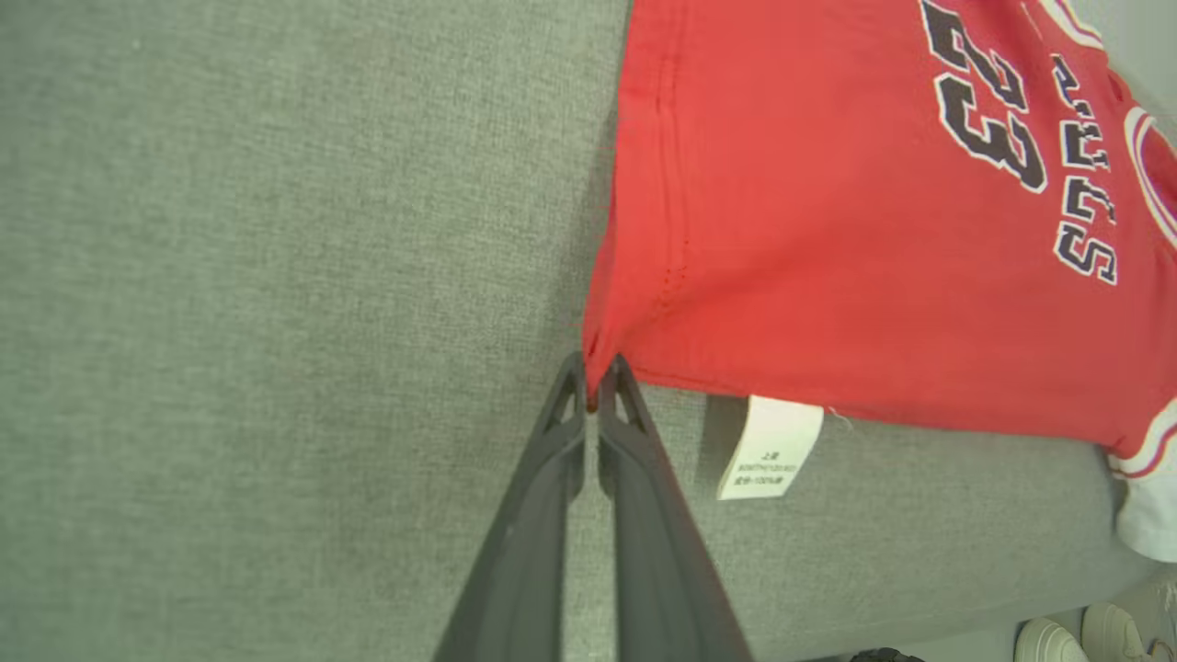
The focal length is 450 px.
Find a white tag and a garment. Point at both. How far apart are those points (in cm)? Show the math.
White tag: pixel (782, 426), depth ≈ 12.9 cm
Garment: pixel (888, 256), depth ≈ 15.6 cm
Offset in the image plane ≈ 7.3 cm
Depth offset = 15.6 - 12.9 = 2.7 cm
Straight-line distance = √(offset in the image plane² + depth offset²) = √(7.3² + 2.7²) = 7.8 cm
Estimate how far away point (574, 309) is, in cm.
11.9
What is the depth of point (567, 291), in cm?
11.9
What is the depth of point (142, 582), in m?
0.086
